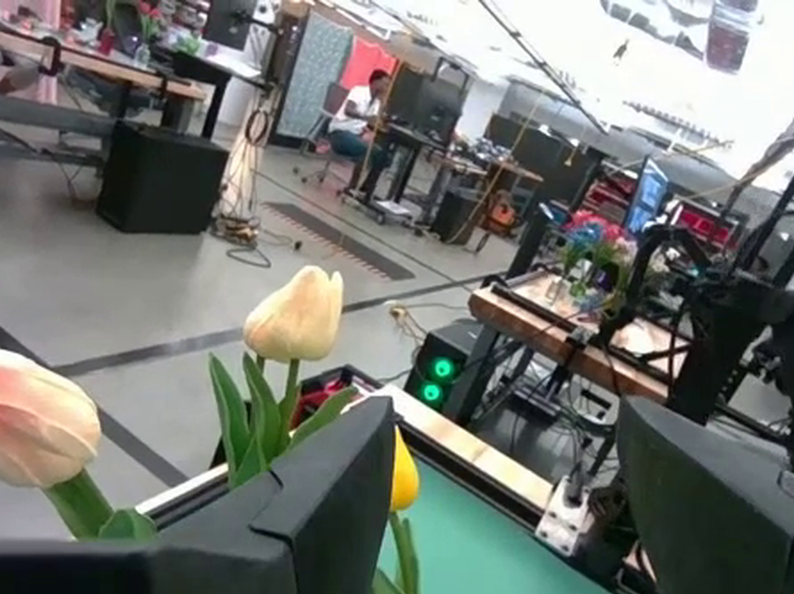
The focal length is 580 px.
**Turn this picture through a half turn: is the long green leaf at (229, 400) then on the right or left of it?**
right

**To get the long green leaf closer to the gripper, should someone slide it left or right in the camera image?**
right

